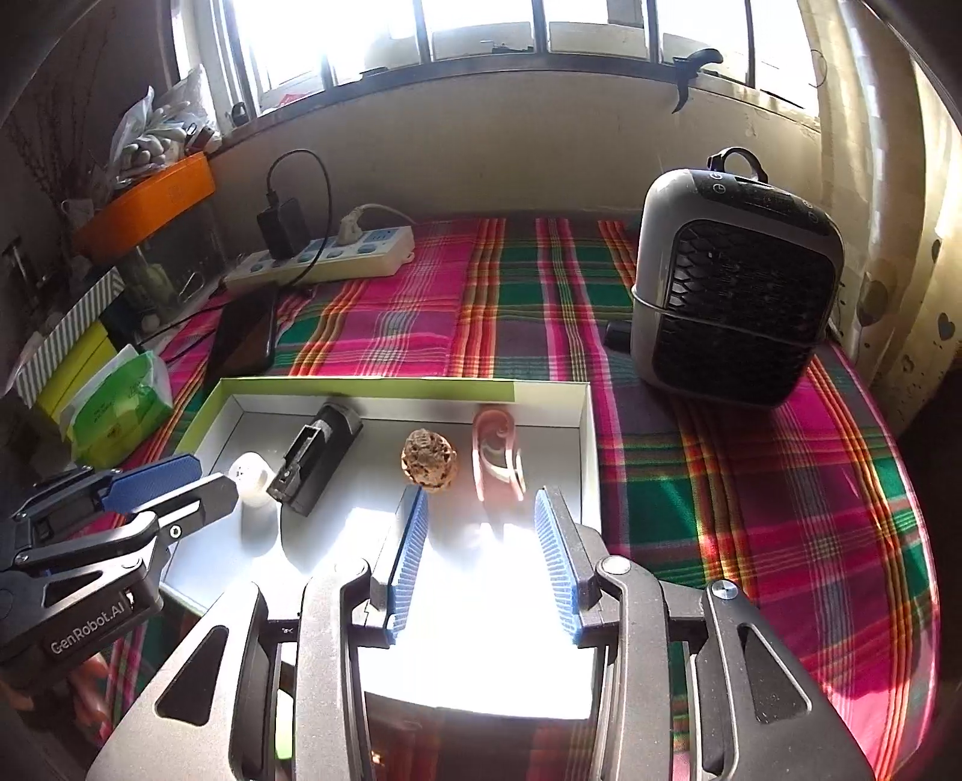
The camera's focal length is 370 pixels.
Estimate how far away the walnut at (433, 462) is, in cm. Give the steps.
Actual span: about 2.8 cm
Endpoints: (404, 445), (456, 475)
Span in pixels = sqrt((456 - 404)^2 + (475 - 445)^2) = 60 px
Depth = focal length * actual span / span in pixels = 370 * 2.8 / 60 = 17.3 cm
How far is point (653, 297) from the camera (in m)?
0.17
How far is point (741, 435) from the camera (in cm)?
18.0
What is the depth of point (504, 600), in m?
0.14
